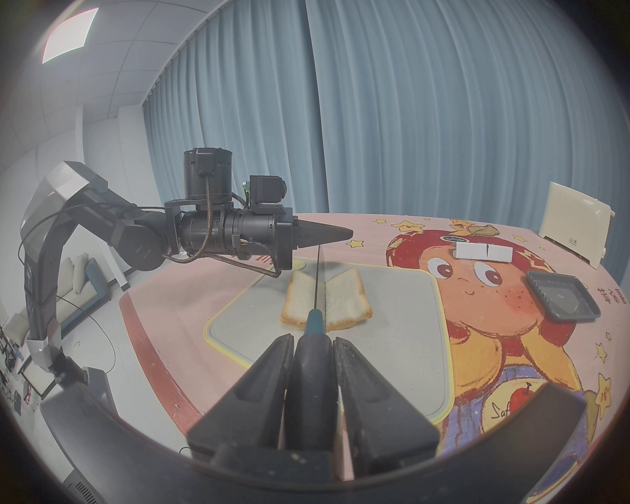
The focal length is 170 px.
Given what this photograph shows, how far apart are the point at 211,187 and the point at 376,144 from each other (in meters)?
0.980

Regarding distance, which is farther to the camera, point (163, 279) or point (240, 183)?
point (240, 183)

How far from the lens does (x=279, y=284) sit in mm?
241

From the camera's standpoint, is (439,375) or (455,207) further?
(455,207)

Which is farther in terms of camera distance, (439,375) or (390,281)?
(390,281)

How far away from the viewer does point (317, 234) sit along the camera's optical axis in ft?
0.662

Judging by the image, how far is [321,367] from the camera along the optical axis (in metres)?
0.071

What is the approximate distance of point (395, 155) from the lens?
31.58 inches

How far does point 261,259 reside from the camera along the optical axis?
12.95 inches

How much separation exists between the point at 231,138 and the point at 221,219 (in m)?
1.502

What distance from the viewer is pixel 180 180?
175.1 cm

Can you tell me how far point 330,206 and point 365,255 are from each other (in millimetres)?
799

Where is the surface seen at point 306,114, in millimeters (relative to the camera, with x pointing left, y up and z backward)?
(52, 816, -844)

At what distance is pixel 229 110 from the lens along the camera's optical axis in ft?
3.489

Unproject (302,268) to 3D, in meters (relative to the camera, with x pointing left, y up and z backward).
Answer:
(0.021, -0.028, -0.275)

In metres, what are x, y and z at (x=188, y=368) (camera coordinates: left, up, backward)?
(0.129, -0.120, -0.128)

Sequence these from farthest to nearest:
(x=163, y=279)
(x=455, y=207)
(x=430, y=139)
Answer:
(x=455, y=207) → (x=430, y=139) → (x=163, y=279)

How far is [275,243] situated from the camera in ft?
0.535

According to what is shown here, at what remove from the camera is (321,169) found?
39.45 inches

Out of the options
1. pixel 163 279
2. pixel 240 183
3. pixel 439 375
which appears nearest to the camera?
pixel 439 375

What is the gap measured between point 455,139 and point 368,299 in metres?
1.008

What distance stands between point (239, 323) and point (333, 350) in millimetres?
145

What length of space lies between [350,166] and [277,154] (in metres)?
0.543
